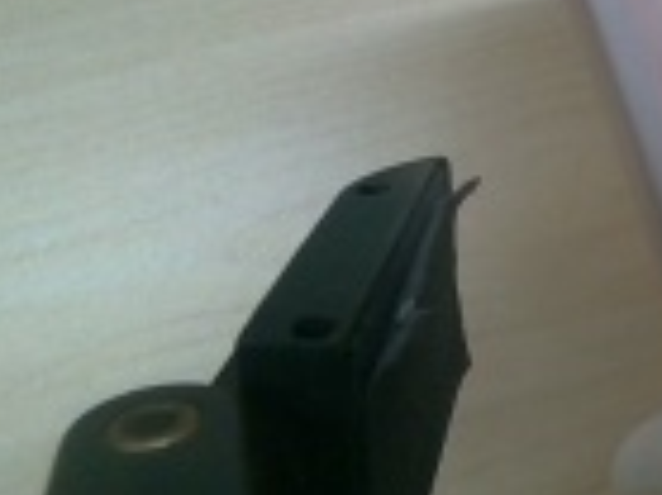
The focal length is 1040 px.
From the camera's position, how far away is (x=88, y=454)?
0.070m

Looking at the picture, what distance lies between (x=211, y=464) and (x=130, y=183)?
0.125m

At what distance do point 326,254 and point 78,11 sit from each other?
0.119 metres

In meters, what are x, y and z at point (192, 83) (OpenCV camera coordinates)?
(-0.023, -0.029, 0.189)

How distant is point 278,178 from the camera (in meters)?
0.188

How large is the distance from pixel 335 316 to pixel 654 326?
0.126 m

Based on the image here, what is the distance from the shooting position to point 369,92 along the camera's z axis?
18.9 centimetres

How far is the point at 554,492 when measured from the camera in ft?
0.609

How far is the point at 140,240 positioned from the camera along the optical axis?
18.7 cm

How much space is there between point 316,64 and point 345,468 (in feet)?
0.405

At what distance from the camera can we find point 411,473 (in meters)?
0.086

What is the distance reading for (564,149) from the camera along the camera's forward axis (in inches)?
7.43

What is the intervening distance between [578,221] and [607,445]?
0.041 meters

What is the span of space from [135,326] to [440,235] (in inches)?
3.99

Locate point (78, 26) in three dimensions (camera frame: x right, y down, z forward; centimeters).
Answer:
(-4.1, -3.8, 18.9)

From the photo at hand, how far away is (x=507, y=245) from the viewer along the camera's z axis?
18.8cm

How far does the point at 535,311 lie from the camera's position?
187 mm

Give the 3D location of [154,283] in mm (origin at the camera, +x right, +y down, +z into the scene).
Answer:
(-28, 6, 187)
